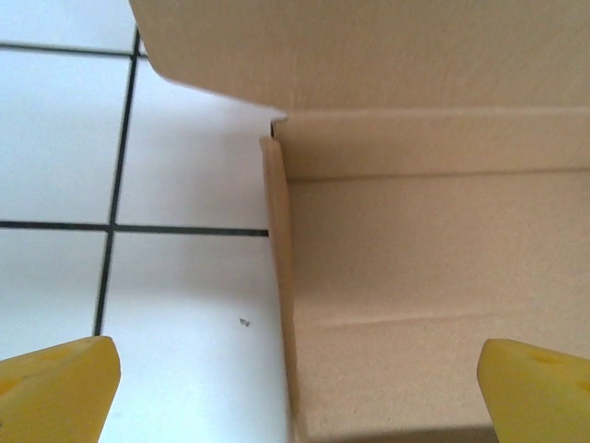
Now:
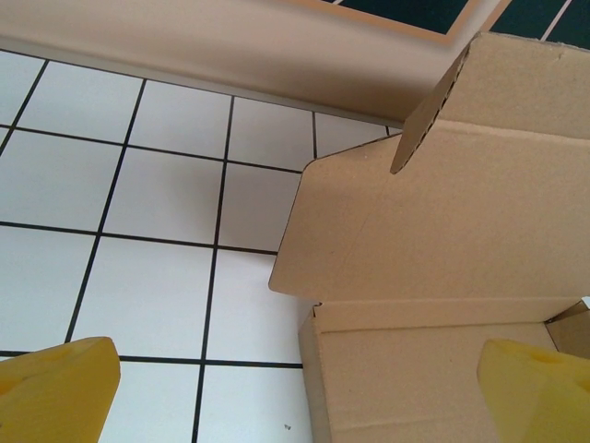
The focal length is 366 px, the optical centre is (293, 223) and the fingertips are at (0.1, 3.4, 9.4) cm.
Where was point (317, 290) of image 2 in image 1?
[270, 82]
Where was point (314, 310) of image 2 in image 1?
[274, 129]
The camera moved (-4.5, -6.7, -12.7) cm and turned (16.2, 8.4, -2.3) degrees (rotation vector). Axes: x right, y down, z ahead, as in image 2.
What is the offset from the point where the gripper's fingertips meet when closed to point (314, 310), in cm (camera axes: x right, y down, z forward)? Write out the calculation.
Match in image 1: (274, 129)
Lens distortion: small
With the camera's turn undone = (274, 129) rotated by (-16.2, -8.4, 2.3) degrees = (222, 232)
Parallax in x = 222 - 314 = -92 px
Pixels from centre = 222 - 293 = -71 px
Depth = (focal length * move right - pixels from centre * move ahead) / parallax = (366 * (-4.5) - (-71) * (-12.7)) / (-92) = (-1647 - 901.7) / (-92) = -2548.7 / (-92) = 27.7 cm
Right of the camera = (x - centre x) * depth / focal length = (314 - 293) * 27.7 / 366 = 1.6 cm
Down from the camera = (y - centre y) * depth / focal length = (310 - 223) * 27.7 / 366 = 6.6 cm
From the fingertips = (right, down, depth) - fingertips = (1.6, 6.6, 27.7) - (0.1, 3.4, 9.4) = (1.5, 3.2, 18.3) cm
Is that point where the fingertips would close? no
